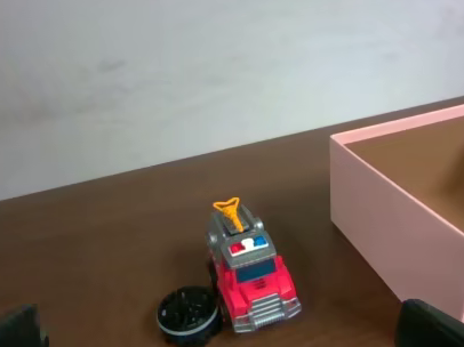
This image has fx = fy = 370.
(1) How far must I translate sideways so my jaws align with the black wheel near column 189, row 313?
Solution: left 2.8 cm
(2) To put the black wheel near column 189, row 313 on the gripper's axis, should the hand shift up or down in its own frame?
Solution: down
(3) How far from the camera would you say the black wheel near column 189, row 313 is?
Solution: 30.5 cm
